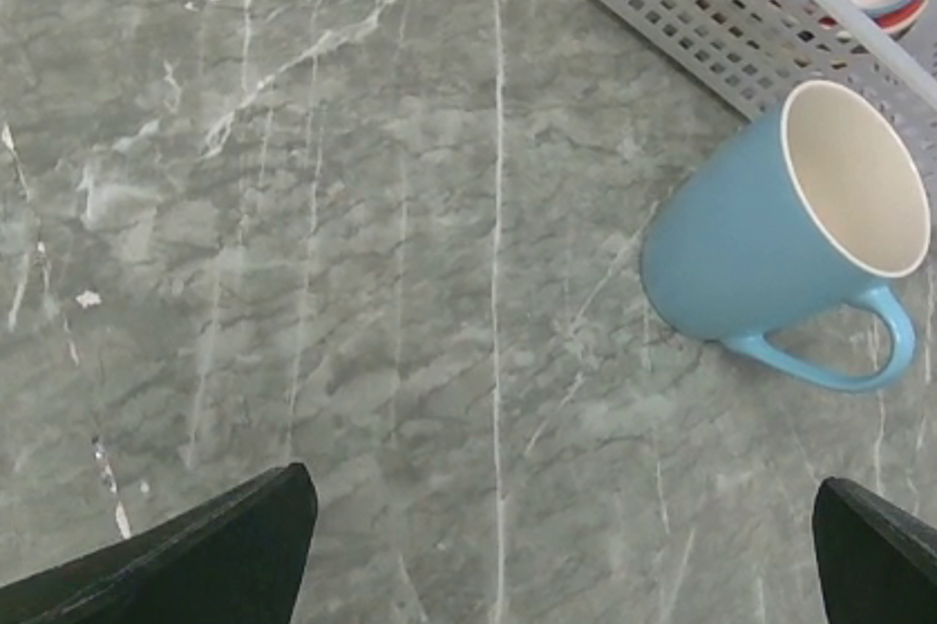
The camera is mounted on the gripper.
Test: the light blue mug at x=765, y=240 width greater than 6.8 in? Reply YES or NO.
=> NO
